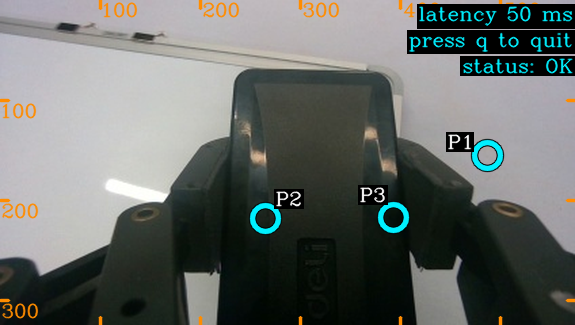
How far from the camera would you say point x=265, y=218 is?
~7.6 centimeters
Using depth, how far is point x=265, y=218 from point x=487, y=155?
~17.9 centimeters
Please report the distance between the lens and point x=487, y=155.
~19.1 centimeters
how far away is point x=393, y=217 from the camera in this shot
~7.9 centimeters
